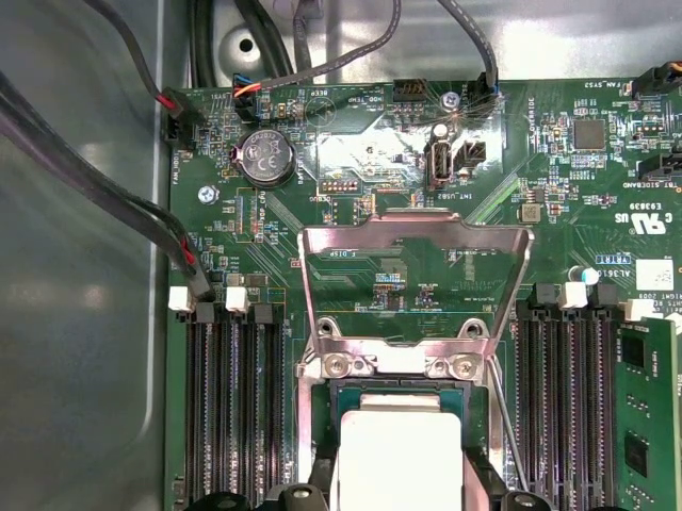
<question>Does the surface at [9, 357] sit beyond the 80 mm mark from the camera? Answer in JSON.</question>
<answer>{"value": true}</answer>
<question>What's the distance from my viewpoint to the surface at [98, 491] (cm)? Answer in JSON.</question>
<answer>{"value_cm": 13.0}</answer>
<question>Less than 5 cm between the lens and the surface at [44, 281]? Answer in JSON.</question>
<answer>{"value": false}</answer>
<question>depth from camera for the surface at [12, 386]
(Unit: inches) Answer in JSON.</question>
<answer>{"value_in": 3.8}</answer>
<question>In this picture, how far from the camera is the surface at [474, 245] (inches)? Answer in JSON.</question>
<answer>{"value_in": 4.3}</answer>
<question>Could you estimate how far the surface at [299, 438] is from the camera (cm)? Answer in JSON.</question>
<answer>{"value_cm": 15.9}</answer>
